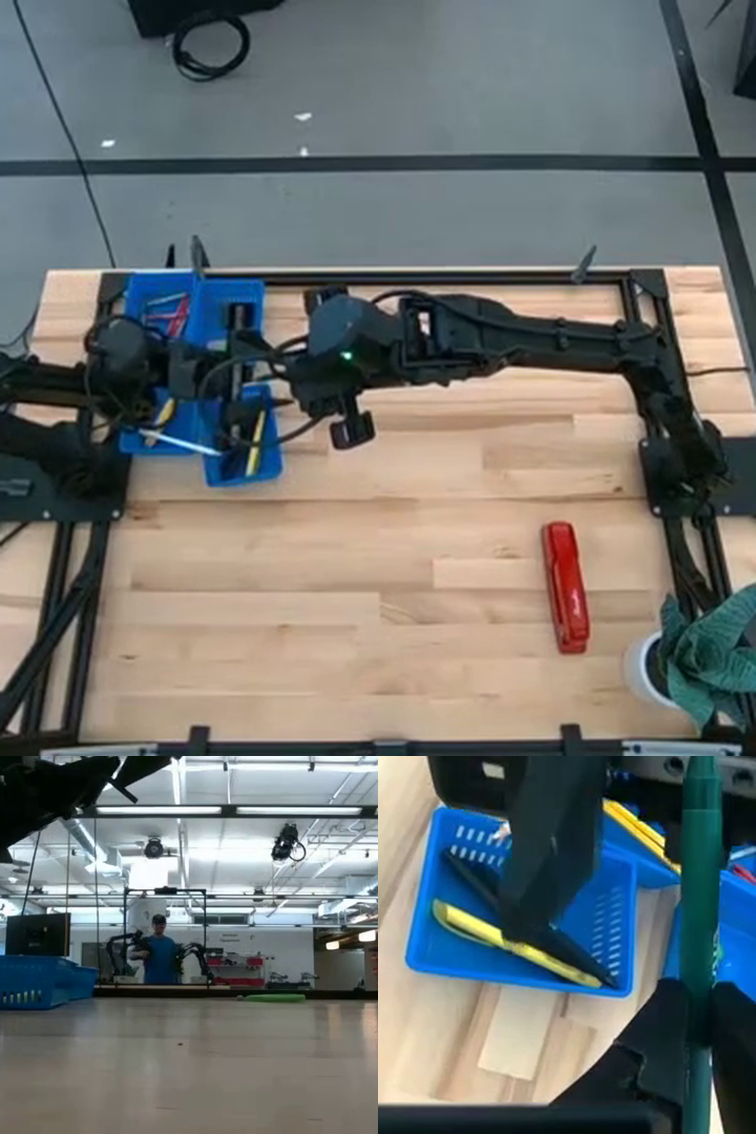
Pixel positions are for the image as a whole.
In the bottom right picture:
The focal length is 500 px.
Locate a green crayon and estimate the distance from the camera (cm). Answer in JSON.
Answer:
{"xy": [701, 852], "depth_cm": 8.8}

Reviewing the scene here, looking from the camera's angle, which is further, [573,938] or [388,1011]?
[573,938]

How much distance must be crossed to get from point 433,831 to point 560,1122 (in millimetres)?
329

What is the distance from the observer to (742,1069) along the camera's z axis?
3.00 inches

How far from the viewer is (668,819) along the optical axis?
0.502ft

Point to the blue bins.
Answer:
(488,960)

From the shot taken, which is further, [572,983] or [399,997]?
[572,983]

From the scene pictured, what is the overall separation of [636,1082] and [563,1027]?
334mm

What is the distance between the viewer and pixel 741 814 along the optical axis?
14.2 centimetres

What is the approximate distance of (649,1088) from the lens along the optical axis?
0.06 metres

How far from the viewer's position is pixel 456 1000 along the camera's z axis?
0.37m

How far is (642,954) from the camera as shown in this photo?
1.433 feet

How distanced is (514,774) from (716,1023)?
3.57 inches

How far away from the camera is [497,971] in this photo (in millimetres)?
384

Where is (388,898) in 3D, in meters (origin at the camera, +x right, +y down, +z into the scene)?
(-0.124, -0.034, 0.374)

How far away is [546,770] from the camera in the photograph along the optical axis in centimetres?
10.9

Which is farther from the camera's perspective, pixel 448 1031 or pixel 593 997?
pixel 593 997

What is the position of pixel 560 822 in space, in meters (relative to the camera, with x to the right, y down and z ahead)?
(-0.001, -0.025, 0.100)

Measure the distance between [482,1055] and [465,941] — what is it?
0.273 feet
